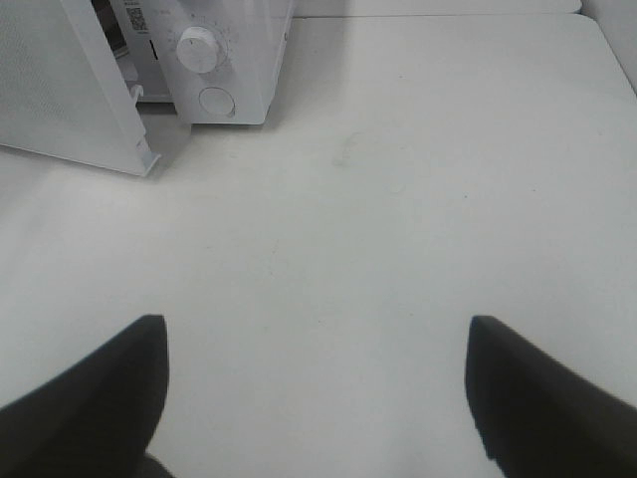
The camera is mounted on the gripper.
gripper to the round button at (215,100): go left or go right? Answer in a sentence. To grasp the round button at (215,100), the jaws have to slide left.
How far off is the knob at (197,47) from the hand's fingertips? Answer in a sentence. From the end effector fingertips to the knob at (197,47) it is 38.5 centimetres.
How far in front of the end effector tip, along its axis, is the round button at (215,100)? Answer in a sentence. The remaining forward travel before the fingers are even with the round button at (215,100) is 41.7 centimetres.
What vertical correction in the tool frame aligns the tool tip with the round button at (215,100)? Answer in a sentence. In the gripper's own frame, the round button at (215,100)'s up/down displacement from the approach line is 0.5 centimetres up.
